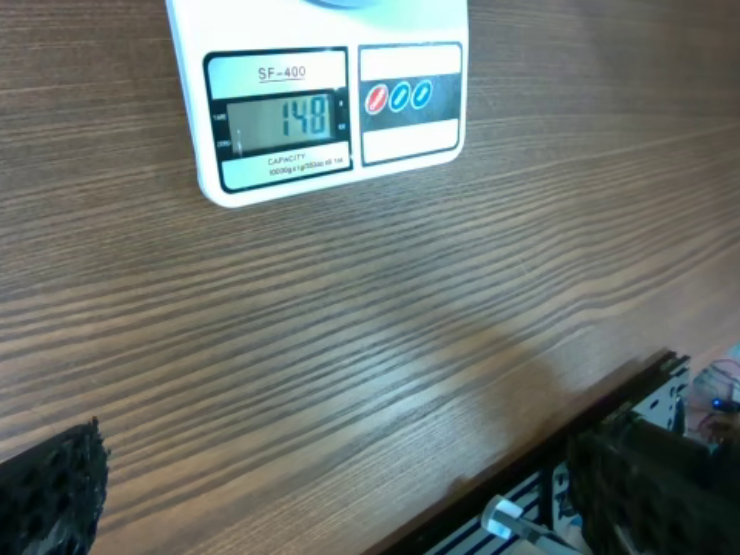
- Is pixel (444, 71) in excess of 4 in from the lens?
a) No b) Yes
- b
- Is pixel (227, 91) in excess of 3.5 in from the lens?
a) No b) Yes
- b
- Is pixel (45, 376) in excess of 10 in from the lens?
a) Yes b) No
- b
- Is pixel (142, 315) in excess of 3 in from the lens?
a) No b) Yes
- b
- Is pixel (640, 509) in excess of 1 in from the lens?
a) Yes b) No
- a
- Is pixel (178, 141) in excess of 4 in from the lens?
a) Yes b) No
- a
